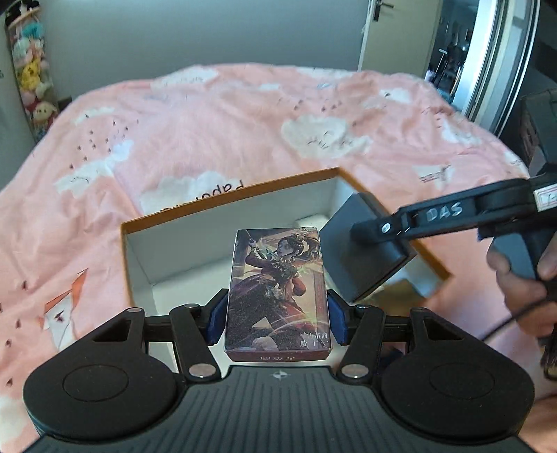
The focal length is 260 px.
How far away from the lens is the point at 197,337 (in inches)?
3.09

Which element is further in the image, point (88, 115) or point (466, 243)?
point (88, 115)

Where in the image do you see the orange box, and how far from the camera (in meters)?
(230, 202), 0.302 meters

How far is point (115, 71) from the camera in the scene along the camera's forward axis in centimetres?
127.3

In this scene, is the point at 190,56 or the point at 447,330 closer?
the point at 447,330

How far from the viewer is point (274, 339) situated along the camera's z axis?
0.119 m

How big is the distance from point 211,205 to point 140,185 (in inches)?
6.72

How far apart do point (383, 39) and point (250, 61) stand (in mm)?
1084

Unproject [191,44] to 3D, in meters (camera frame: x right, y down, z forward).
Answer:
(-0.592, -1.272, 1.343)

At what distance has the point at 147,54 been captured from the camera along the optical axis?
1.282m

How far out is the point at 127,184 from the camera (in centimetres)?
37.7

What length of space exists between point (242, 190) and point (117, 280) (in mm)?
208

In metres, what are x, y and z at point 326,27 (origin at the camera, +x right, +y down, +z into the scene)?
(0.354, -1.520, 1.465)

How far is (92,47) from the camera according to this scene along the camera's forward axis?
105.6 cm

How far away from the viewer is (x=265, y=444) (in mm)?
36

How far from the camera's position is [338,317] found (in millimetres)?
113

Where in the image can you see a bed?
[216,115]

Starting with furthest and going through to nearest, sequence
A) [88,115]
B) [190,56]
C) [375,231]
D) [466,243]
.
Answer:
[190,56], [88,115], [466,243], [375,231]

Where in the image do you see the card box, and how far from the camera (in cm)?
(277,289), 14.0 cm

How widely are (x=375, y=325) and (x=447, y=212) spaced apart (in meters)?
0.101
